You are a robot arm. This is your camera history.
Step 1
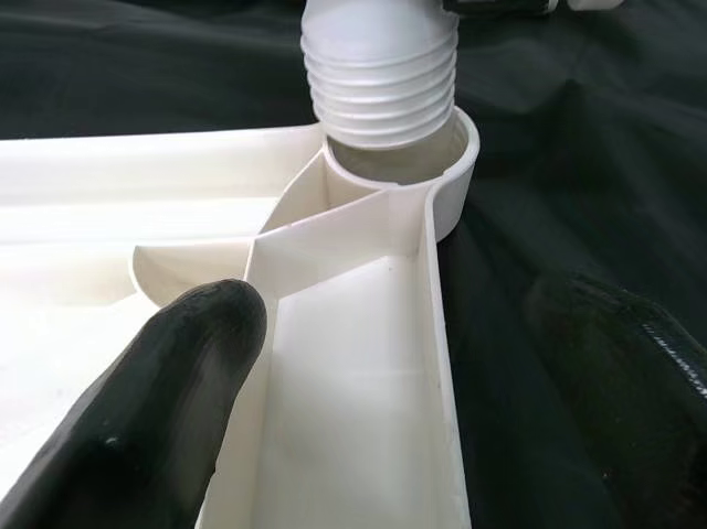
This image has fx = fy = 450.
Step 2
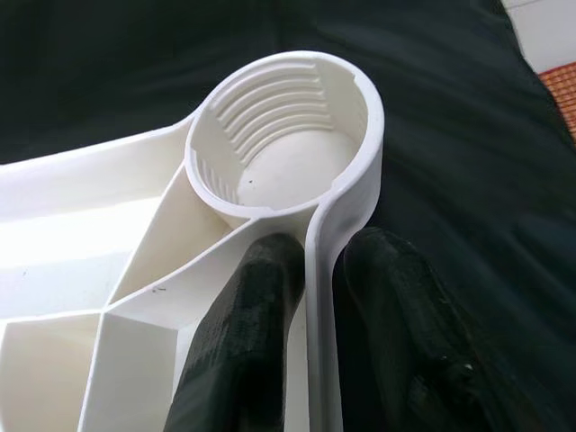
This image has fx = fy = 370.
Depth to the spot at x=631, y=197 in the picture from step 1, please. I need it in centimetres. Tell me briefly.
It's about 20.4 cm away.
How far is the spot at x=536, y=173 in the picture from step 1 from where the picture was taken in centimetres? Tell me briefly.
Approximately 21.7 cm.
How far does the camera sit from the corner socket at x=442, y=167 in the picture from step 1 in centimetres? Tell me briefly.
Roughly 17.9 cm.
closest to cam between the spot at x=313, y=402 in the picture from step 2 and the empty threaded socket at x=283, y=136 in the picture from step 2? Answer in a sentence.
The spot at x=313, y=402 in the picture from step 2 is nearer.
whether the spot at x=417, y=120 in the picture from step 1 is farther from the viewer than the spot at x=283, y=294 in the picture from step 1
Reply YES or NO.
NO
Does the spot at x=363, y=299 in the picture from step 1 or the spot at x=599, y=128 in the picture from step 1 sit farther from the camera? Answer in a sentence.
The spot at x=599, y=128 in the picture from step 1 sits farther back.
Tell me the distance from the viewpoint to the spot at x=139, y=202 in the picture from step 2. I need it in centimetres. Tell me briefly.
16.2 cm, roughly.
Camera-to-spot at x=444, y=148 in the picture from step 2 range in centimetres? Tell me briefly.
It's 13.4 cm away.
